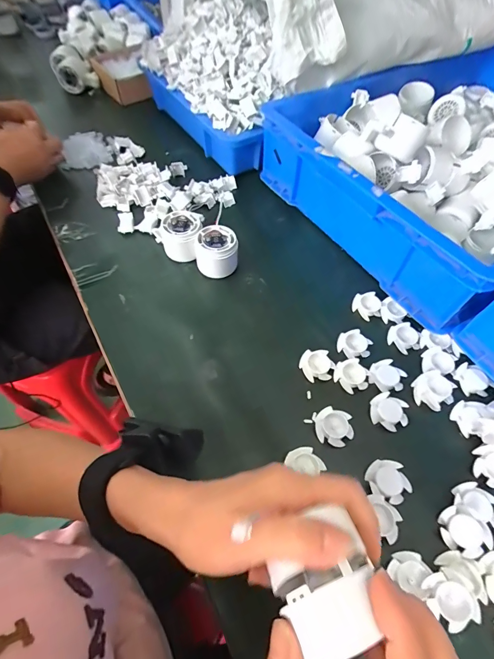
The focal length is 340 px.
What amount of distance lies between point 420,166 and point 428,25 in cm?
28.3

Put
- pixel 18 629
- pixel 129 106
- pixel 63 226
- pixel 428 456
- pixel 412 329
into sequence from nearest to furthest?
pixel 18 629
pixel 428 456
pixel 412 329
pixel 63 226
pixel 129 106

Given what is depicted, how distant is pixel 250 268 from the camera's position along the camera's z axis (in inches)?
19.33

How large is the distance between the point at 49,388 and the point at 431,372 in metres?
0.74

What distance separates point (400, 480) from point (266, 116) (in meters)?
0.54

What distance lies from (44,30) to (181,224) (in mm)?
887

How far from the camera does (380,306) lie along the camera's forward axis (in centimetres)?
45.7

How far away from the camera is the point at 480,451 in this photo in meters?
0.35

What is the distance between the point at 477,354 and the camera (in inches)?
15.55

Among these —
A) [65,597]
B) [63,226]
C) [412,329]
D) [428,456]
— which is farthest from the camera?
[63,226]

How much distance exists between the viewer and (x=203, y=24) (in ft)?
1.94

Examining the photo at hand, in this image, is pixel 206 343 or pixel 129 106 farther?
pixel 129 106

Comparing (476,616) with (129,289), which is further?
(129,289)

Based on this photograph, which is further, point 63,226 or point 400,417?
point 63,226

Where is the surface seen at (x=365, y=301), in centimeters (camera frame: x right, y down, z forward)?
(16.1, -3.8, 46.4)

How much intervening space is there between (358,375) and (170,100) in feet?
1.99

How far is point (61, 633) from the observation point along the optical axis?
0.19m

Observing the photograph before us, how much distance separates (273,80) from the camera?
55.0cm

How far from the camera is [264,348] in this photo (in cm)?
42.6

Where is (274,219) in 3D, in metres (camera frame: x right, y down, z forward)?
(0.046, -0.183, 0.568)

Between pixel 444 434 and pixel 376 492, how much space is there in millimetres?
110

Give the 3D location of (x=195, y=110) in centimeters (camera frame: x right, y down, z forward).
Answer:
(-8.7, -36.9, 57.5)

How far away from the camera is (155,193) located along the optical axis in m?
0.57
